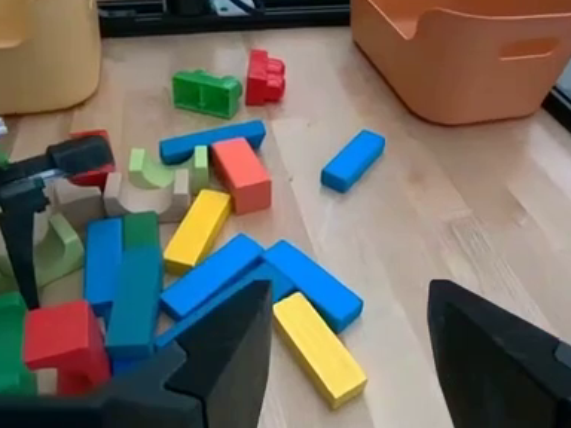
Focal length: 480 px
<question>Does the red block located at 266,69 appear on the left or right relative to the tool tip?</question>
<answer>Left</answer>
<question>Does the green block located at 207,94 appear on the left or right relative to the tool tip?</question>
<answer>Left</answer>
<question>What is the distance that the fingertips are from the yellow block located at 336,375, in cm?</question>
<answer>18.2 cm</answer>
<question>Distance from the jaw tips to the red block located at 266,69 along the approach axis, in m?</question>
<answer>0.417 m</answer>
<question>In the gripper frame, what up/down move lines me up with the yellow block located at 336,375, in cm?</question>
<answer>12.7 cm down</answer>
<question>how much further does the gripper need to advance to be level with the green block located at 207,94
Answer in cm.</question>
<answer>38.3 cm</answer>
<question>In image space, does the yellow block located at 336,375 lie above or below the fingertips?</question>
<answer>Below</answer>
